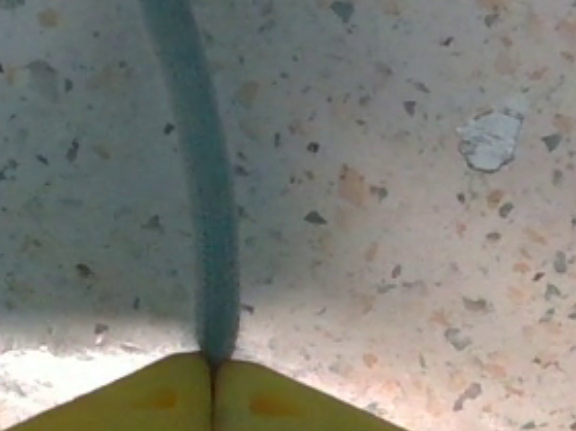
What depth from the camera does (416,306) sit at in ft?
0.37

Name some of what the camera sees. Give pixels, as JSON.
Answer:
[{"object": "thin white lace", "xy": [172, 29]}]

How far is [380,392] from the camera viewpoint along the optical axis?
4.57 inches

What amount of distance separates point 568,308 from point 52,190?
7.1cm

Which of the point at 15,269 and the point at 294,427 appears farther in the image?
the point at 15,269

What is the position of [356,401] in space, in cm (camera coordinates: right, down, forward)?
(0.9, 2.5, 11.6)

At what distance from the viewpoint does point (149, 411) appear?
8.0 cm

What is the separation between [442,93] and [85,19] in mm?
45

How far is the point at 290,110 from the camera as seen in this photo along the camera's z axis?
0.10 meters

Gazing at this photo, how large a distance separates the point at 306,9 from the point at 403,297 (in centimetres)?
4.1

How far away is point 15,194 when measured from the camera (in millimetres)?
98

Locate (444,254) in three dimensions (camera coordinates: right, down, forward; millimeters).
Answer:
(20, 5, 110)

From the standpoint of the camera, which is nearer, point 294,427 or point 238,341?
point 294,427

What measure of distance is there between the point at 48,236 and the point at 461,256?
0.05 m

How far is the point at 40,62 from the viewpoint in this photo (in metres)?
0.09

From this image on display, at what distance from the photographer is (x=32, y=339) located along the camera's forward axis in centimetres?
10.5

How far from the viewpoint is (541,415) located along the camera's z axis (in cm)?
12.1
